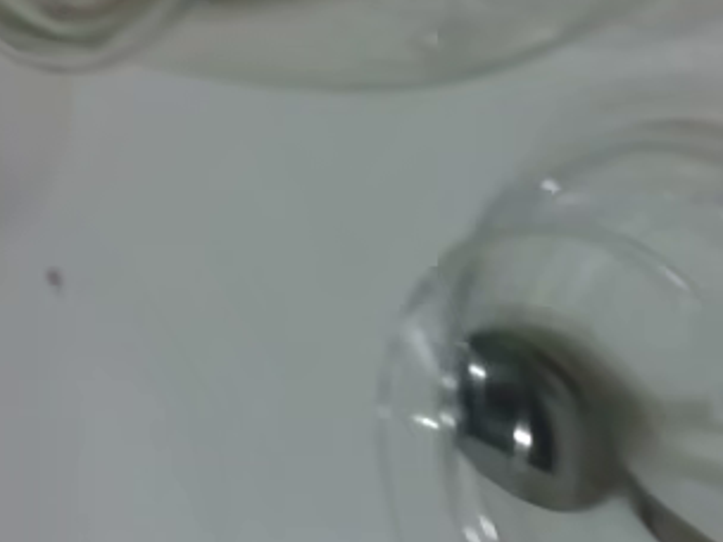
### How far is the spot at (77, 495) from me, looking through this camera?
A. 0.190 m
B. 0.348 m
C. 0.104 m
B

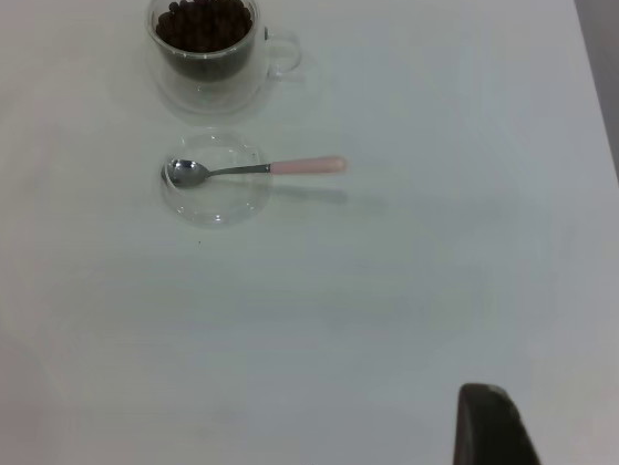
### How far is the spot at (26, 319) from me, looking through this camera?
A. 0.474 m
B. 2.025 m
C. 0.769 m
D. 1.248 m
A

